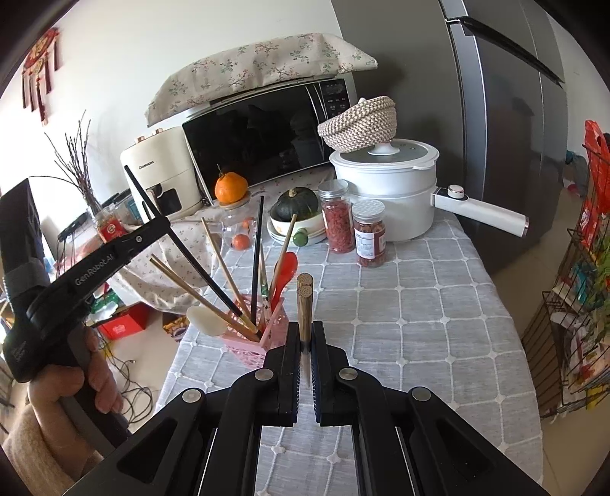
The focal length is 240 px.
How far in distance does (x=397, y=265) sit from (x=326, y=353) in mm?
378

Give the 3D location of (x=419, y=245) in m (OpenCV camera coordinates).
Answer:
(0.237, -0.049, 0.451)

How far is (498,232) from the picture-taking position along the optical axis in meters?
0.528

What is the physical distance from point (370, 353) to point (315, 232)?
280 mm

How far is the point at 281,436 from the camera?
0.245 metres

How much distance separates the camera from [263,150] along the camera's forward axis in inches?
21.92

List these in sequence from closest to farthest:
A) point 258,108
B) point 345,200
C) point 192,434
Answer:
1. point 192,434
2. point 345,200
3. point 258,108

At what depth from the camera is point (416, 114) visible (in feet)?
1.679

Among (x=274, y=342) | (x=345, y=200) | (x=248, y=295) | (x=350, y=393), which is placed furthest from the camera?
(x=345, y=200)

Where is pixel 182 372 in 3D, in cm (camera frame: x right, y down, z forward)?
(-22.2, 18.4, 34.6)

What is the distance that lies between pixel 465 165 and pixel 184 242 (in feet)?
2.595

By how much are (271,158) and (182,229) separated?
332 mm

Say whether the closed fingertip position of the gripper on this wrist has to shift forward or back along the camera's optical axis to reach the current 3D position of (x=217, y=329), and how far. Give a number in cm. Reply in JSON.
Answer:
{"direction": "forward", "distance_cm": 13.4}

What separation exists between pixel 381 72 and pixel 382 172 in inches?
19.81

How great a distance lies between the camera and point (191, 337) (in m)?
0.404

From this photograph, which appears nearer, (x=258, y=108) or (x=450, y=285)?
(x=450, y=285)

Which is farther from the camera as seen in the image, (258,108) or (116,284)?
(116,284)

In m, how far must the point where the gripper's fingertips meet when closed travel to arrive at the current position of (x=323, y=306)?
0.273

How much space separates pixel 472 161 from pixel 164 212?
2.794 feet

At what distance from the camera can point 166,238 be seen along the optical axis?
618 mm

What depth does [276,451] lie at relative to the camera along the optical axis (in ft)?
0.750

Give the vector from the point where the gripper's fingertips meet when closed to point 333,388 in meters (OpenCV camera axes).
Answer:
(0.008, 0.005, -0.056)

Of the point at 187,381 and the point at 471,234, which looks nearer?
the point at 187,381

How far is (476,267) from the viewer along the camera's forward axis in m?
0.362

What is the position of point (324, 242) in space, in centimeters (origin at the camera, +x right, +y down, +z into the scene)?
(4.1, -5.8, 53.4)

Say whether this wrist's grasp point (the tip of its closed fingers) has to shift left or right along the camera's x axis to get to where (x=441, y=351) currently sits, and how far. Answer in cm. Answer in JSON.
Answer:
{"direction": "right", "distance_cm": 19.0}

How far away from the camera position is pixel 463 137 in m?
0.402
